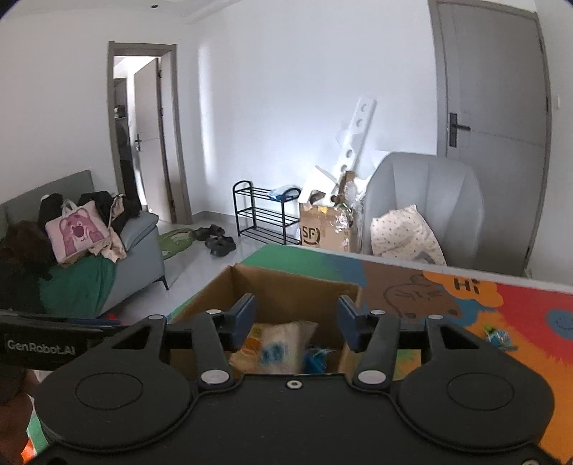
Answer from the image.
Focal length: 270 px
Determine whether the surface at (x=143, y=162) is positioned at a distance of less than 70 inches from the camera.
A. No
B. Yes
A.
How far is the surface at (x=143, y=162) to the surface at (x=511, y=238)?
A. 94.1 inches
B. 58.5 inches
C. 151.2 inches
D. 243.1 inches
C.
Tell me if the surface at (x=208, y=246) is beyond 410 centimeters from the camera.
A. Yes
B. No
B.
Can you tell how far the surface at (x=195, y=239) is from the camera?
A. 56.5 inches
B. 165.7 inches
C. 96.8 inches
C.
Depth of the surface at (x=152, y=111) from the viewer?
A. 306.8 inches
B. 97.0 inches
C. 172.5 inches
B.
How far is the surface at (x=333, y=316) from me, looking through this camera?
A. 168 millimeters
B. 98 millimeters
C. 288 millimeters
C.
